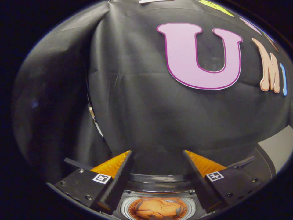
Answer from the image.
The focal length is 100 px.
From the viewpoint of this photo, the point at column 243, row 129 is 29 cm away.
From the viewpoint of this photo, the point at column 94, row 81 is 26 cm away.
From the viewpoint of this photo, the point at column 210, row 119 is 32 cm away.
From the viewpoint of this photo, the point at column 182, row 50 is 25 cm away.
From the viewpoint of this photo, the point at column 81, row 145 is 27 cm away.
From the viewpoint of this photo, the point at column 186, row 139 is 37 cm away.
